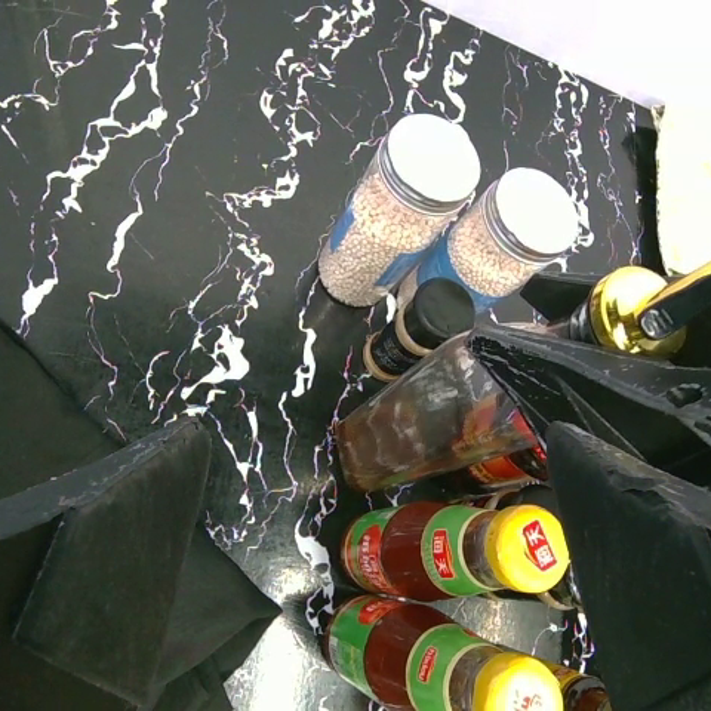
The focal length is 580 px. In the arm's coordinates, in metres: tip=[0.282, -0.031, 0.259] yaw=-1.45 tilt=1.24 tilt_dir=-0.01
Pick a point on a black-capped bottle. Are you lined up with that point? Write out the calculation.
Black-capped bottle: pixel (424, 326)
Going straight down, the gripper lands at: (245, 515)
Gap right in the image ≈ 0.080 m
Gap up in the image ≈ 0.102 m
Image right, in the arm's axes = (cos(yaw), sin(yaw)) = (cos(-1.45), sin(-1.45)) = (0.121, -0.993)
Image up, in the arm's axes = (-sin(yaw), cos(yaw)) = (0.993, 0.121)
Move = gap right * image right + gap up * image up = 0.080 * (0.121, -0.993) + 0.102 * (0.993, 0.121) = (0.111, -0.067) m
Target = tip + move = (0.282, -0.031) + (0.111, -0.067) = (0.393, -0.098) m
Distance to move = sqrt(0.111^2 + (-0.067)^2) = 0.130 m
Lined up (within 0.02 m)? 0.130 >= 0.02, so no
